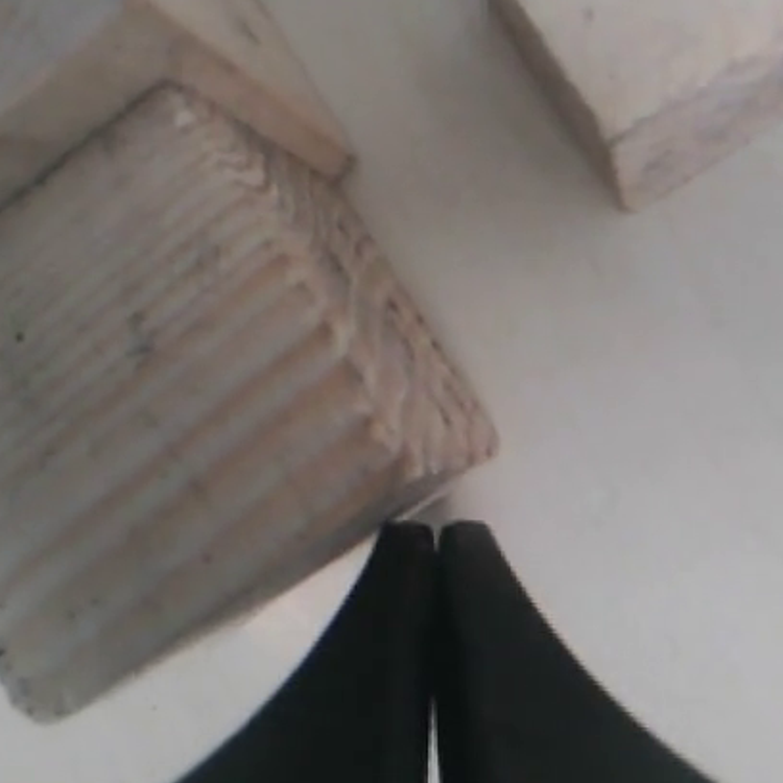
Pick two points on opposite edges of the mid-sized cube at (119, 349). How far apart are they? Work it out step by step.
Actual size ≈ 4.9 cm
Endpoints: (24, 196), (271, 591)
Apparent size = √((271 - 24)² + (591 - 196)²) = 466 px
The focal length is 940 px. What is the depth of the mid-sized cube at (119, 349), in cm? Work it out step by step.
Distance = focal length × actual size / apparent size = 940 × 4.9 / 466 = 9.9 cm
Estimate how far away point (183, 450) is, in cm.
9.4
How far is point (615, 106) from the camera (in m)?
0.09
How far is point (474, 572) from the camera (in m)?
0.10
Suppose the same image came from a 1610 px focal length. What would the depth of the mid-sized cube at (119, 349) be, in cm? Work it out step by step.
Distance = focal length × actual size / apparent size = 1610 × 4.9 / 466 = 16.9 cm
